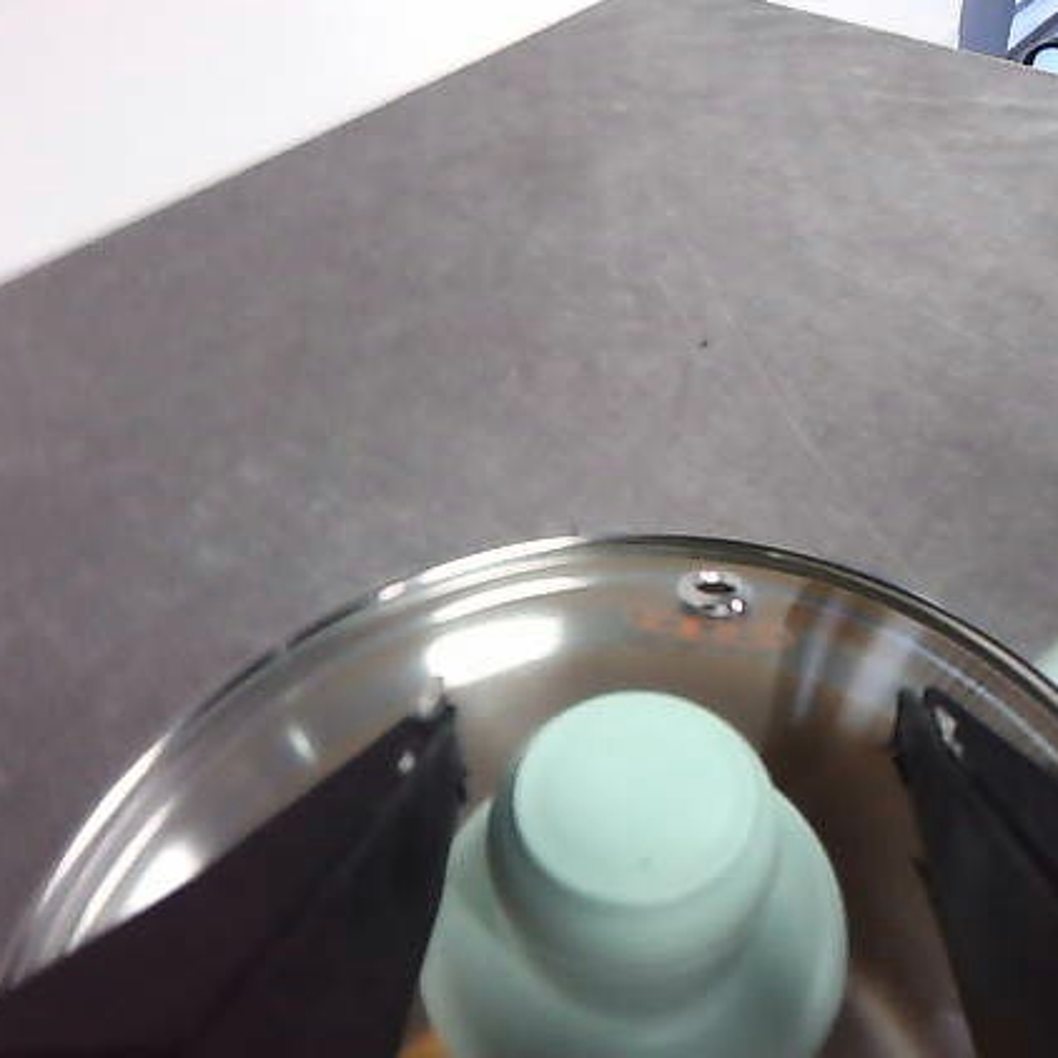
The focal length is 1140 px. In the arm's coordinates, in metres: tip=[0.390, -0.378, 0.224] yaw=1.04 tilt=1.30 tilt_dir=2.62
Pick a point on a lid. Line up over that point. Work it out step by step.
Lid: at (798, 645)
Where the gripper would land: (696, 750)
Offset right in the picture: about 0.016 m
Offset up in the picture: about 0.055 m
Picture right, in the arm's axes = (cos(yaw), sin(yaw)) = (cos(1.04), sin(1.04)) = (0.506, 0.862)
Picture up, in the arm's axes = (-sin(yaw), cos(yaw)) = (-0.862, 0.506)
Move = offset right * picture right + offset up * picture up = 0.016 * (0.506, 0.862) + 0.055 * (-0.862, 0.506) = (-0.039, 0.042) m
New position = tip + move = (0.390, -0.378) + (-0.039, 0.042) = (0.351, -0.336) m
Distance to move = sqrt((-0.039)^2 + 0.042^2) = 0.057 m
Already lined up (within 0.02 m)? 0.057 >= 0.02, so no
